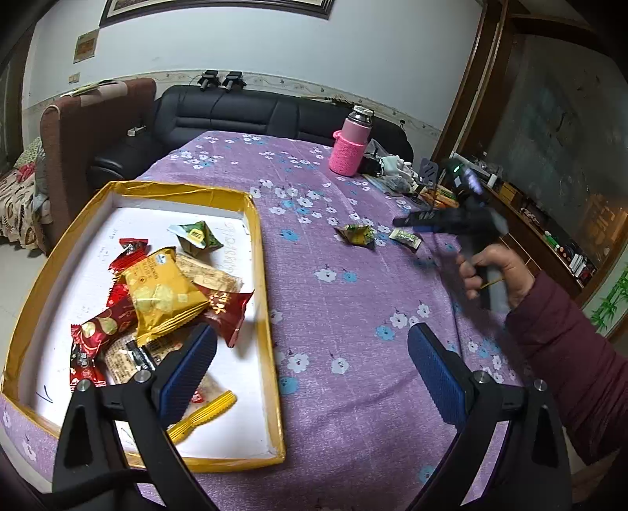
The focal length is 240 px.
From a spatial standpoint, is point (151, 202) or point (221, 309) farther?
point (151, 202)

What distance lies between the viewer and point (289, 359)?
20.1 centimetres

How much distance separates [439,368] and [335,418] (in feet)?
0.43

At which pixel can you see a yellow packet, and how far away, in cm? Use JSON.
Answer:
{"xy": [163, 295], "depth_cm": 15.4}

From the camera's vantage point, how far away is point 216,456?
0.12 meters

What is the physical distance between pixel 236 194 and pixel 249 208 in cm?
4.0

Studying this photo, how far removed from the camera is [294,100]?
1.32m

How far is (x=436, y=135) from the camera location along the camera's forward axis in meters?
1.66

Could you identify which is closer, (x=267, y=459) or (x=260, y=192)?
(x=267, y=459)

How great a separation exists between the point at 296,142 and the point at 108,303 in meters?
0.68

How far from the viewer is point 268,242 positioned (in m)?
0.32

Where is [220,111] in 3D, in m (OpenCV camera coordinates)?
(-0.557, -0.907, 1.211)

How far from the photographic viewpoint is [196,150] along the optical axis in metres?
0.48

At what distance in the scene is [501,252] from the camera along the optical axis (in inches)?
8.96

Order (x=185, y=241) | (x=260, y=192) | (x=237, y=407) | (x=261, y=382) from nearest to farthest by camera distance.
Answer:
(x=237, y=407), (x=261, y=382), (x=185, y=241), (x=260, y=192)

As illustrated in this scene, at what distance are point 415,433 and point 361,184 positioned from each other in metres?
0.54

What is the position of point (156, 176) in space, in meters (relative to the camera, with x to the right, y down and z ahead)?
(-0.267, -0.144, 0.338)

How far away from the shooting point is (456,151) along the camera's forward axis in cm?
130.2

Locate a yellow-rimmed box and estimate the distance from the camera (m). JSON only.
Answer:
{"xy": [257, 269], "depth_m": 0.236}
